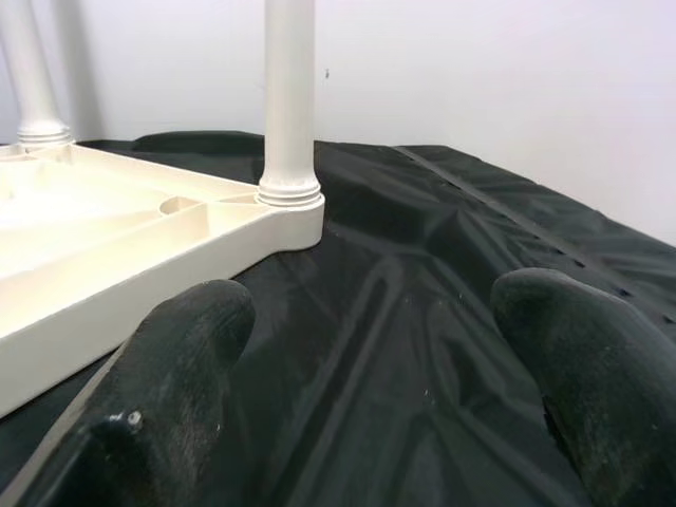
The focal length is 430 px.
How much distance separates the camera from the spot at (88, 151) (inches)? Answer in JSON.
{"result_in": 18.0}
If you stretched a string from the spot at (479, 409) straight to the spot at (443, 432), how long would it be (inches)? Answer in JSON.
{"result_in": 1.0}
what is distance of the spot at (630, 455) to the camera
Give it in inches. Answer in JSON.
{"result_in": 2.4}
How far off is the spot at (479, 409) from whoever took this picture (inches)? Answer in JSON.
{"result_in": 7.4}
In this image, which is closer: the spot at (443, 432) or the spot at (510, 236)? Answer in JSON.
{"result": "spot at (443, 432)"}
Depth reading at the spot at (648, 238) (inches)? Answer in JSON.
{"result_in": 15.3}
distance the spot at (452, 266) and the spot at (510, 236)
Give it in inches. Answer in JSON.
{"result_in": 3.5}
